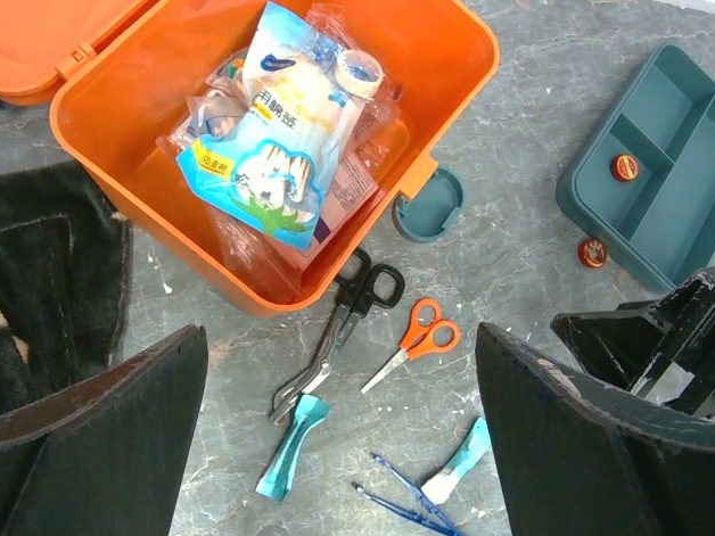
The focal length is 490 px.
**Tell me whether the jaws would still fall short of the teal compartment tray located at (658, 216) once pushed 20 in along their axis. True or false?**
false

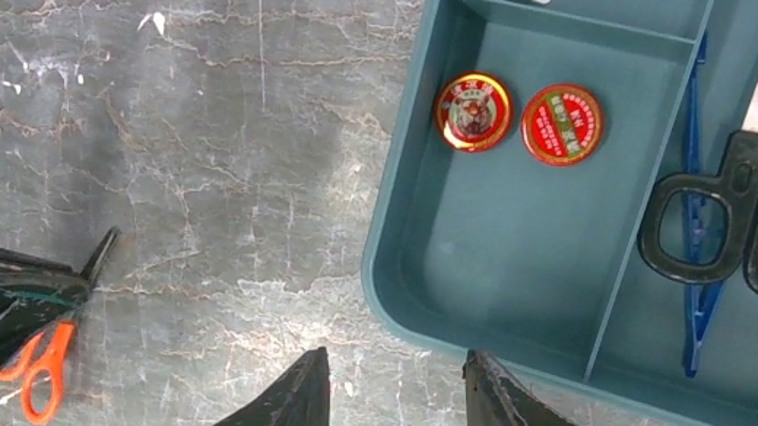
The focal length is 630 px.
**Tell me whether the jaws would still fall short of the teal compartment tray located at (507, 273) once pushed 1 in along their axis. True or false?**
true

